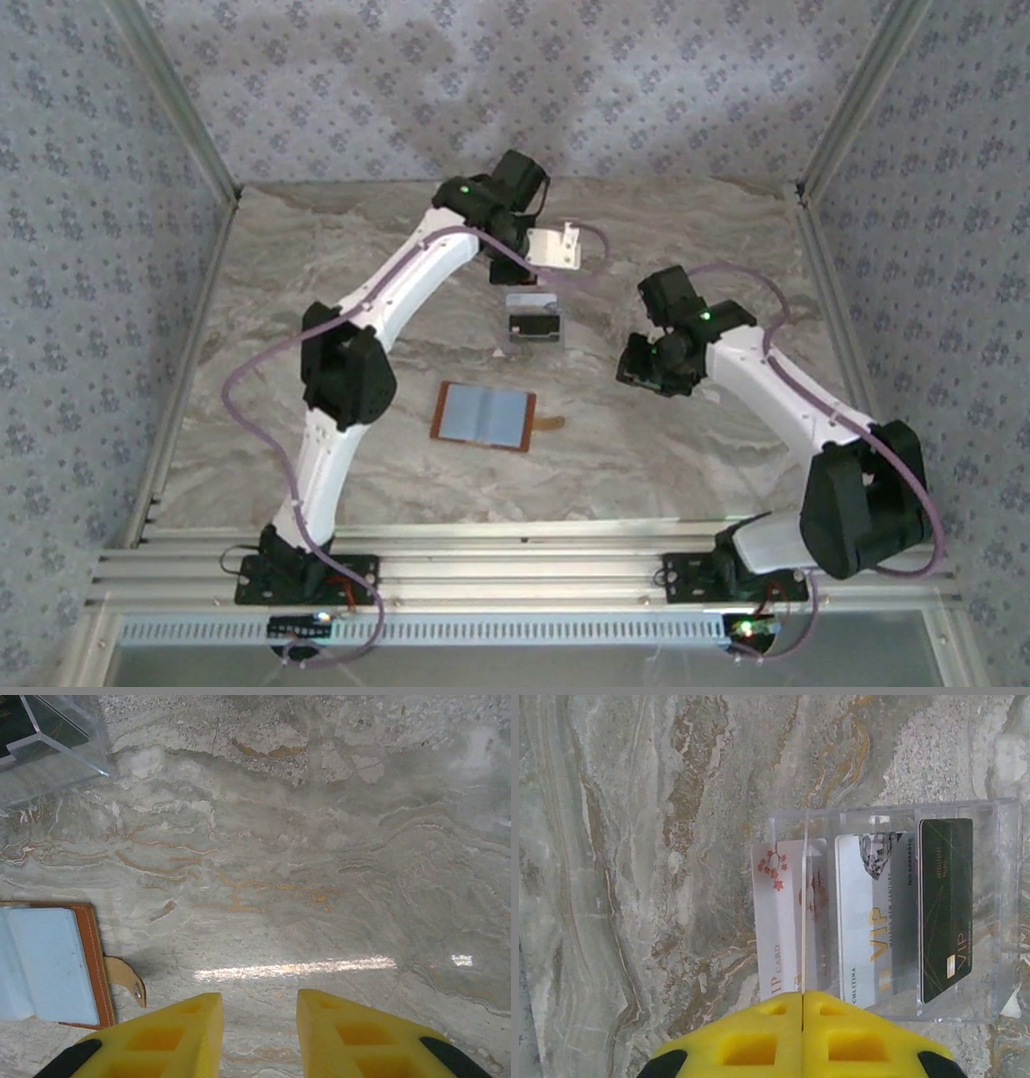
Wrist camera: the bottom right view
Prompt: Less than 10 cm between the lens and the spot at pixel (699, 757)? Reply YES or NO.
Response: NO

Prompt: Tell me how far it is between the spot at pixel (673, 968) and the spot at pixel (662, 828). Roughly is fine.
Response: 11 cm

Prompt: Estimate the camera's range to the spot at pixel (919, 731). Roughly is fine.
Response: 20 cm

